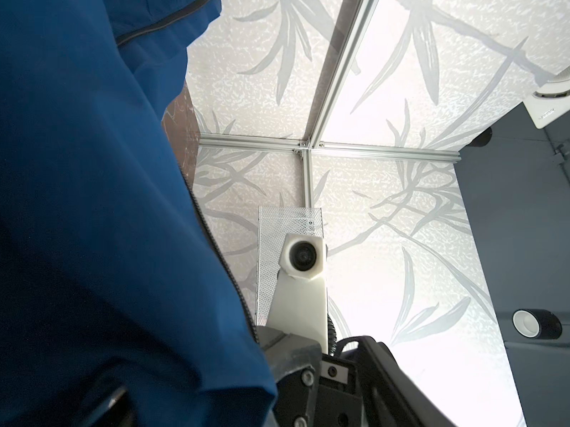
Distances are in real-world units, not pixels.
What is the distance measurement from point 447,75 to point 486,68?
0.086 meters

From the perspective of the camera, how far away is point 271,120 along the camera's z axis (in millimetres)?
770

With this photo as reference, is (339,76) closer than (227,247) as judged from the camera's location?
Yes

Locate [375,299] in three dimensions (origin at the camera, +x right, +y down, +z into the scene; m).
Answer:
(0.271, 0.243, 0.740)

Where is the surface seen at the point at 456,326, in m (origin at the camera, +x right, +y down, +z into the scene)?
(0.510, 0.315, 0.746)

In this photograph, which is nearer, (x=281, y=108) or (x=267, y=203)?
(x=281, y=108)

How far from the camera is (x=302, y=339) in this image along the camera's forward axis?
0.498 ft

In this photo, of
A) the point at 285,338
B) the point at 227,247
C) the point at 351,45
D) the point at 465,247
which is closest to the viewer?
the point at 285,338

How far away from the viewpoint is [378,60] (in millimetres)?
601

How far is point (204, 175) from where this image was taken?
791 mm

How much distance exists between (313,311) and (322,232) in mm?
554

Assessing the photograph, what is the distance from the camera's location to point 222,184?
2.590 feet

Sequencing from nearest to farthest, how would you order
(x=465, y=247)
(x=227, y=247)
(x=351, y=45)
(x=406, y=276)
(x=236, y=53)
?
1. (x=351, y=45)
2. (x=236, y=53)
3. (x=227, y=247)
4. (x=406, y=276)
5. (x=465, y=247)

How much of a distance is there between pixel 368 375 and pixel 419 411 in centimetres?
2.7

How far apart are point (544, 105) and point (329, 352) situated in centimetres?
245.7

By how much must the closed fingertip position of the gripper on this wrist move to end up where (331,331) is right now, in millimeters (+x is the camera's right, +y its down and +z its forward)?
(44, 40, 106)

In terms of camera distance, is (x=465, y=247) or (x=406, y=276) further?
(x=465, y=247)

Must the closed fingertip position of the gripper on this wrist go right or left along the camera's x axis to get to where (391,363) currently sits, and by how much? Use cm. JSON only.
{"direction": "right", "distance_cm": 3.9}

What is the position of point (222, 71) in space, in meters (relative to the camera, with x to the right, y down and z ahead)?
(-0.164, -0.344, 0.611)

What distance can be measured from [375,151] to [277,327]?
2.735ft

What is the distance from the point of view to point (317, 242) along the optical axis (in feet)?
0.604

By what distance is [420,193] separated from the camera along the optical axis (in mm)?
890

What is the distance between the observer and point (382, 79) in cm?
64.9

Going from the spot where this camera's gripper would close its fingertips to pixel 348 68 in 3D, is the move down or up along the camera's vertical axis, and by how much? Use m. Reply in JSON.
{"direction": "up", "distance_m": 0.372}

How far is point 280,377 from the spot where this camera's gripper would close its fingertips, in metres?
0.028

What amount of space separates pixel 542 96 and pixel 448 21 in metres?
1.909

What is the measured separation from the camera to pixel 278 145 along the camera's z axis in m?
0.842
